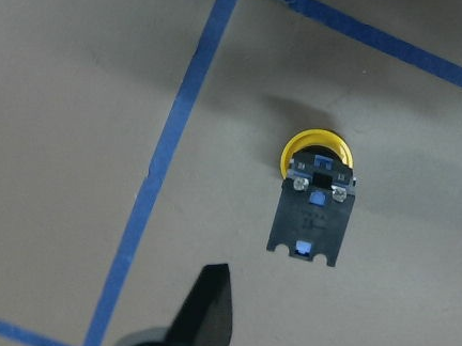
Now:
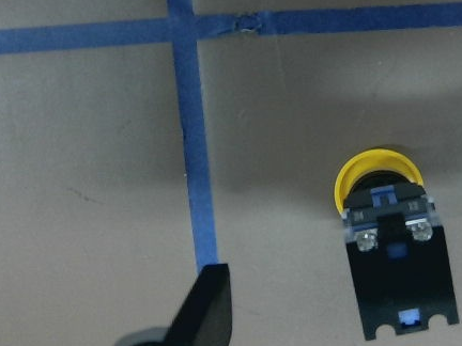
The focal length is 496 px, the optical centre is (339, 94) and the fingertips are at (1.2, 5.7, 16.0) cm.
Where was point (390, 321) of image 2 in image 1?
[289, 244]
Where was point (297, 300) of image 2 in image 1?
[216, 215]
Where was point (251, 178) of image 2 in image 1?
[229, 108]
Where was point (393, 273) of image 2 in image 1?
[307, 213]
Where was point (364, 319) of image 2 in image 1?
[272, 234]
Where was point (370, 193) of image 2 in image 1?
[314, 157]
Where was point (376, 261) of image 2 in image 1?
[300, 200]
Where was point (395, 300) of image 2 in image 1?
[299, 231]
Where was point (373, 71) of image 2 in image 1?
[356, 75]
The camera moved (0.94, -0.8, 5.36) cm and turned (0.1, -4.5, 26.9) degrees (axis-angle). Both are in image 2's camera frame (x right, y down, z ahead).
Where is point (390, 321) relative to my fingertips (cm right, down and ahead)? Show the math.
Match in image 1: (289, 244)
Lens distortion: small
Corrected for the turn = (289, 244) rotated by (-0.1, 4.5, -26.9) degrees = (400, 242)
Disparity in y = 242 - 321 = -79 px
Pixels from centre = 242 - 94 = 148 px
Depth = (focal length * move down - pixels from centre * move ahead) / disparity = (496 * (-0.8) - 148 * 5.36) / (-79) = (-396.8 - 793.28) / (-79) = -1190.08 / (-79) = 15.1 cm
Right of the camera = (x - centre x) * depth / focal length = (390 - 339) * 15.1 / 496 = 1.6 cm
Down from the camera = (y - centre y) * depth / focal length = (321 - 94) * 15.1 / 496 = 6.9 cm
Offset = (right, down, depth) - fingertips = (1.6, 6.9, 15.1) - (1.2, 5.7, 16.0) = (0.4, 1.2, -0.9) cm
Between the fingers? maybe
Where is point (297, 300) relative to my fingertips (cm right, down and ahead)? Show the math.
Match in image 1: (216, 215)
Lens distortion: small
Corrected for the turn = (216, 215) rotated by (-0.1, 4.5, -26.9) degrees = (322, 248)
Disparity in y = 248 - 300 = -52 px
Pixels from centre = 248 - 94 = 154 px
Depth = (focal length * move down - pixels from centre * move ahead) / disparity = (496 * (-0.8) - 154 * 5.36) / (-52) = (-396.8 - 825.44) / (-52) = -1222.24 / (-52) = 23.5 cm
Right of the camera = (x - centre x) * depth / focal length = (297 - 339) * 23.5 / 496 = -2.0 cm
Down from the camera = (y - centre y) * depth / focal length = (300 - 94) * 23.5 / 496 = 9.8 cm
Offset = (right, down, depth) - fingertips = (-2.0, 9.8, 23.5) - (1.2, 5.7, 16.0) = (-3.2, 4.1, 7.5) cm
Between the fingers? no
